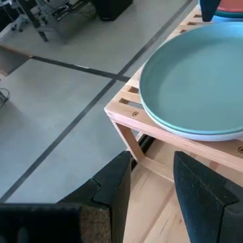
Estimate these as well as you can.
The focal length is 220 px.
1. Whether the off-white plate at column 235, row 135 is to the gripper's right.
yes
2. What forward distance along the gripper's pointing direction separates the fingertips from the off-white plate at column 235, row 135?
It's 9.6 cm.
